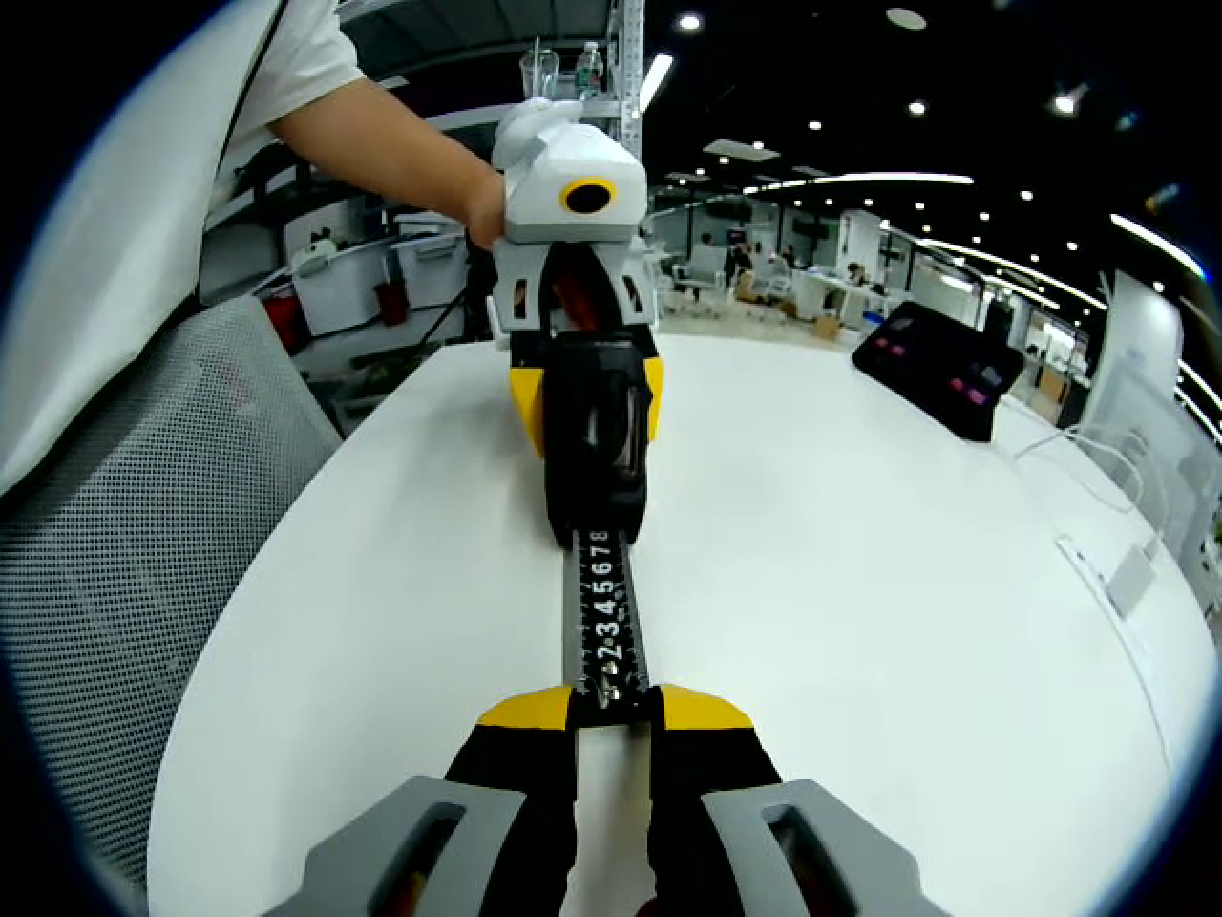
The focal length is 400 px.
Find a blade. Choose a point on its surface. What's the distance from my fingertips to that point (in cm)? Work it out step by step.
Where the fingertips would meet: at (628, 669), depth ≈ 12.5 cm
Blade: at (604, 667), depth ≈ 11.5 cm
Forward = object depth − fingertip depth = 11.5 − 12.5 = -1.0 cm
Right of the fingertips ≈ -0.8 cm
Down from the fingertips ≈ -0.6 cm
Total distance = √(forward² + right² + down²) = √((-1.0)² + (-0.8)² + (-0.6)²) = 1.4 cm
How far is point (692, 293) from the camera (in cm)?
445.9
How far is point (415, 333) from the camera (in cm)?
106.8
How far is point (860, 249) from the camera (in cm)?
400.2
